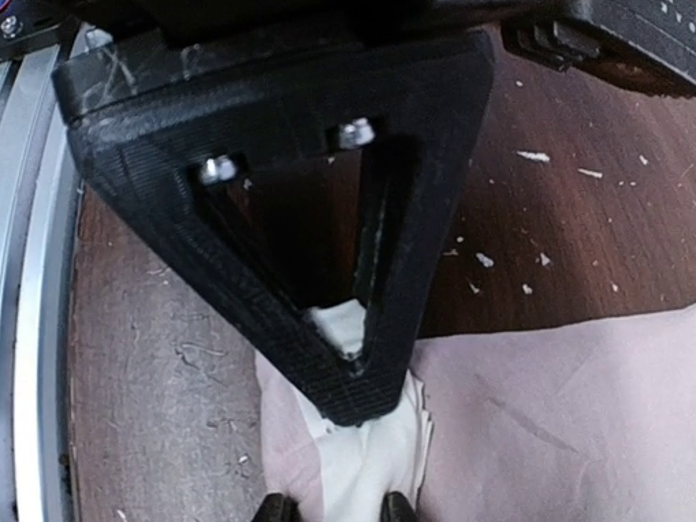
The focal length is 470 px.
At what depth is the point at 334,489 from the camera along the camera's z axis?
103 millimetres

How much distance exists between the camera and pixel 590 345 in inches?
4.77

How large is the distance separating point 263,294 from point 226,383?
1.98 inches

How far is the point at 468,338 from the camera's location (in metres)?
0.12

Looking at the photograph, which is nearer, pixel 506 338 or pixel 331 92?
pixel 331 92

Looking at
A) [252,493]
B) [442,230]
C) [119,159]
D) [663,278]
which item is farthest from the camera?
[663,278]

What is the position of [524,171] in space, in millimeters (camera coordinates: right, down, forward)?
(60, -30, 148)

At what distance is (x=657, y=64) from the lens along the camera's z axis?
0.08 metres

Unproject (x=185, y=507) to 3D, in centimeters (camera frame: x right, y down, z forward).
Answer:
(-4.2, 6.4, 10.4)

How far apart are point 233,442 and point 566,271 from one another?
109 mm

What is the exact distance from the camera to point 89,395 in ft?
0.38

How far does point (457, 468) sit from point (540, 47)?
0.10m

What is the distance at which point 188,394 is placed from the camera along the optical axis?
0.382 feet

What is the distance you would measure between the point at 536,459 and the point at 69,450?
130 mm

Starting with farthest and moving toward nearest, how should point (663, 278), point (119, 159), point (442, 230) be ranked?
point (663, 278) → point (442, 230) → point (119, 159)

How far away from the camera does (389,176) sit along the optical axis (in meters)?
0.08

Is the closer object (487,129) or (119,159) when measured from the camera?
(119,159)

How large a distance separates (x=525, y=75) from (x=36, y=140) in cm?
20.0

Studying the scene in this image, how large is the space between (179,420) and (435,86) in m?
0.10

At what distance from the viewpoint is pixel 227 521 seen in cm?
10.3

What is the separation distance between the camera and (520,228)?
5.48 inches

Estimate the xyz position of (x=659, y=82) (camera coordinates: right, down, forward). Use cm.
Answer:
(7.5, -4.2, 8.8)

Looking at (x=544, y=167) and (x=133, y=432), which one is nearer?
(x=133, y=432)
